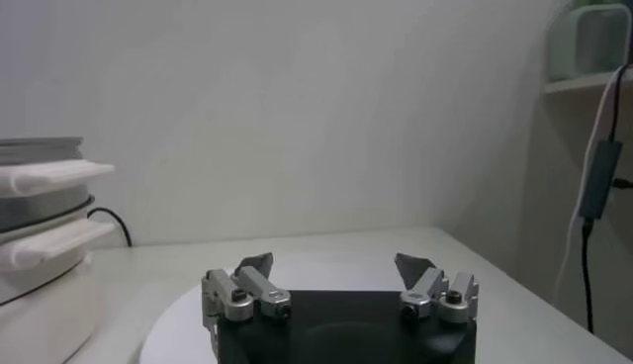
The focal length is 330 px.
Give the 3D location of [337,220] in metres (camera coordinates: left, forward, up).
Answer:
(-0.035, 0.664, -0.069)

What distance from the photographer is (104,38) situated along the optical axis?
0.579m

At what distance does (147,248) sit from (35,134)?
0.296 metres

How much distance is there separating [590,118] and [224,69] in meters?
0.732

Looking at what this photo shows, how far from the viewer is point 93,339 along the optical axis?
35.6cm

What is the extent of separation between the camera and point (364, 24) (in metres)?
0.597

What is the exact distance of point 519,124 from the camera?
0.652 metres

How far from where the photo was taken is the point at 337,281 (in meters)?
0.443

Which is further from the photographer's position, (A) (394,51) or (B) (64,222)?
(A) (394,51)

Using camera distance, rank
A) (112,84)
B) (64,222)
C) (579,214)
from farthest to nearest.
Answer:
(112,84) → (579,214) → (64,222)

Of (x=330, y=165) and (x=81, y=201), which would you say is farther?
(x=330, y=165)

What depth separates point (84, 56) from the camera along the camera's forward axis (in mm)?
584

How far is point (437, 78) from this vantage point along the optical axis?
2.049 feet

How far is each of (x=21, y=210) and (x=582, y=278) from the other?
93.0 centimetres

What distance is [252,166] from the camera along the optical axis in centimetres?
63.5

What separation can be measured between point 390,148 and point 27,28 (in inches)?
26.94

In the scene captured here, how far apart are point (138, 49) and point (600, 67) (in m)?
0.838

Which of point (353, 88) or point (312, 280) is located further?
point (353, 88)

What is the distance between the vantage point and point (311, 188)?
0.649 metres

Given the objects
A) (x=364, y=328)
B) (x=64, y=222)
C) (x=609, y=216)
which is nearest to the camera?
(x=364, y=328)

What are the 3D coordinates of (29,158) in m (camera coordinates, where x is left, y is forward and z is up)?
(0.248, 0.277, 0.023)

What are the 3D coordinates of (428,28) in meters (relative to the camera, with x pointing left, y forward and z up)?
(-0.202, 0.606, 0.292)

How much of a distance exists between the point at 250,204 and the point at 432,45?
1.512 feet
